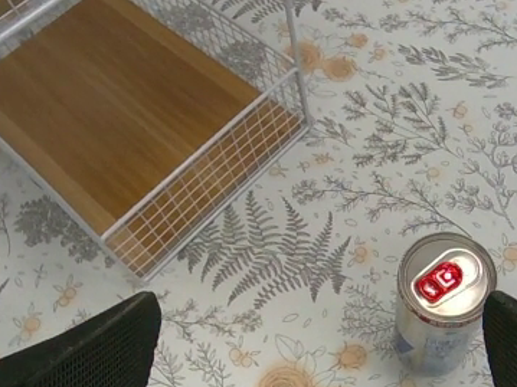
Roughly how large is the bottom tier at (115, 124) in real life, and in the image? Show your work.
True span ≈ 21.3 cm
Edges: (51, 186), (209, 35)
Span in the image = √((209 - 51)² + (186 - 35)²) = 219 px
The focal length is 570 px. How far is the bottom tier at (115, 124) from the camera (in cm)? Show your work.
Depth = focal length · true span / span in the image = 570 · 21.3 / 219 = 55.4 cm
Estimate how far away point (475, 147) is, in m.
0.483
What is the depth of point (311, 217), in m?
0.468
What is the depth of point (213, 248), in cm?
46.4
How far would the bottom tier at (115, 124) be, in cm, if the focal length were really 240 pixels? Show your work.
Depth = focal length · true span / span in the image = 240 · 21.3 / 219 = 23.3 cm
